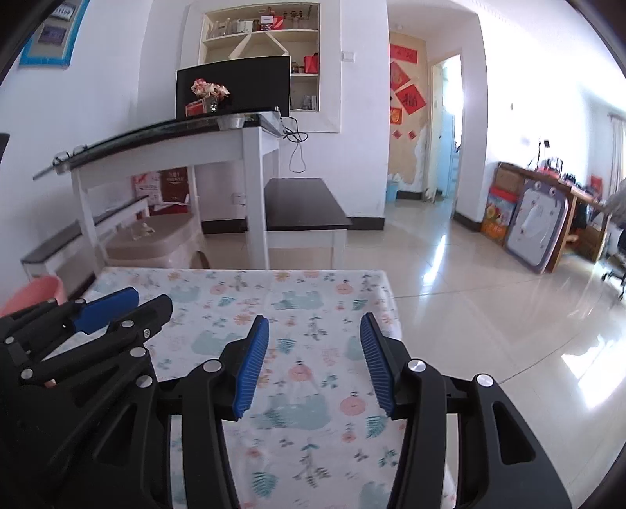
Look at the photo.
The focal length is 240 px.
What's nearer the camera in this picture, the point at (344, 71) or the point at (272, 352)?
point at (272, 352)
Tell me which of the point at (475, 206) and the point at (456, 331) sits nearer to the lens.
point at (456, 331)
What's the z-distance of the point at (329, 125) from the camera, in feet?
5.0
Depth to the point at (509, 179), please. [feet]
5.1
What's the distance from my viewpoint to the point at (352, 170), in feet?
5.5
